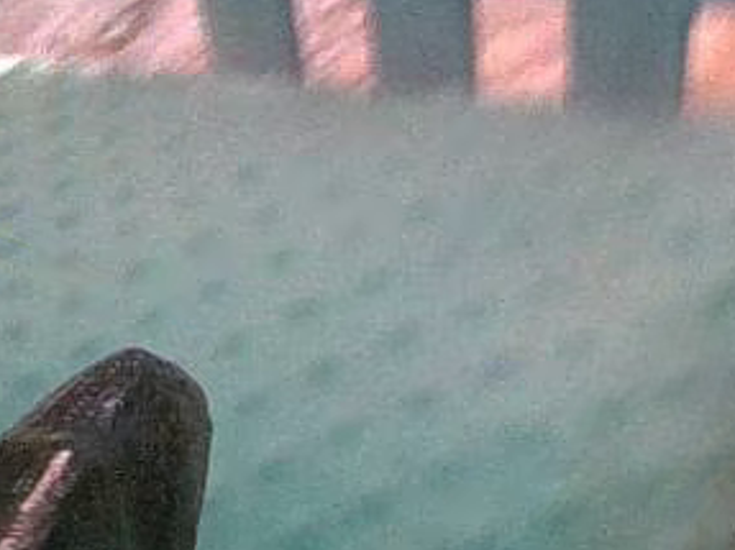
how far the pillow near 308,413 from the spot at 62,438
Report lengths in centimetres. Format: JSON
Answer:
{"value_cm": 19.9}
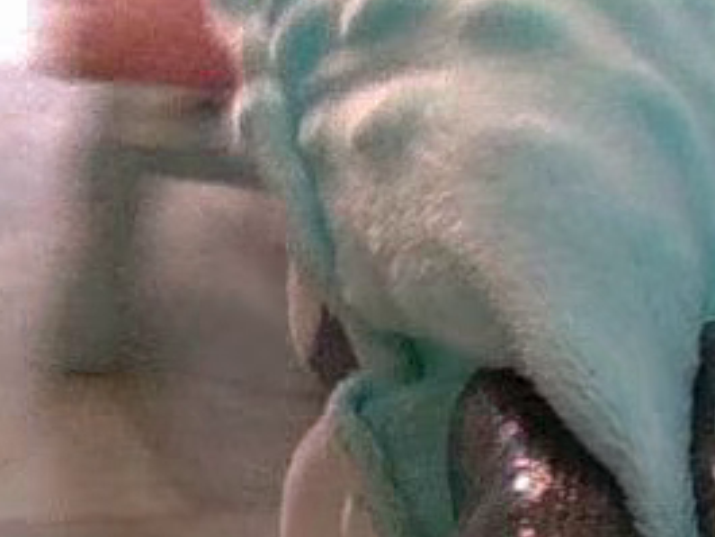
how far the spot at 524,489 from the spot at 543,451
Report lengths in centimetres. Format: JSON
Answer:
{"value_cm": 0.4}
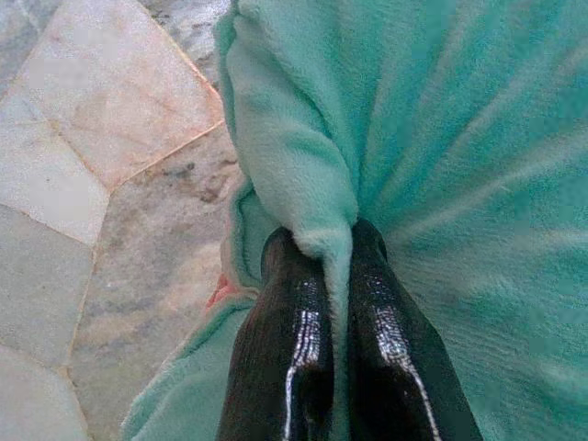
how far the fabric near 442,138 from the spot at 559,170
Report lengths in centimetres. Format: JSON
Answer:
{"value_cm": 2.6}
